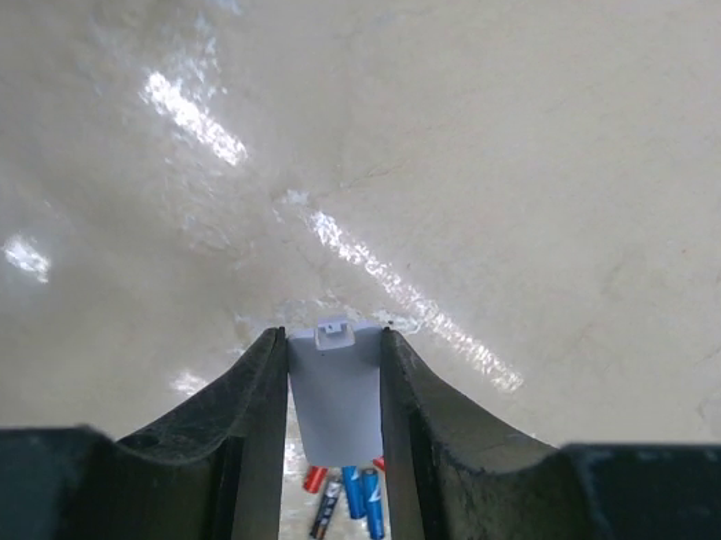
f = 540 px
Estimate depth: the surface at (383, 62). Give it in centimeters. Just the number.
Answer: 34.0
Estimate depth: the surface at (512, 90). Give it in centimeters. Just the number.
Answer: 35.1
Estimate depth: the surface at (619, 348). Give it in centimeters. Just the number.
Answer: 36.1
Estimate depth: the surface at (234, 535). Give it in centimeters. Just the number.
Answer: 6.5
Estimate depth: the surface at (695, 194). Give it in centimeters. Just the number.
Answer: 36.6
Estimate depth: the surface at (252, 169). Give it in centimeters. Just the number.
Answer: 33.1
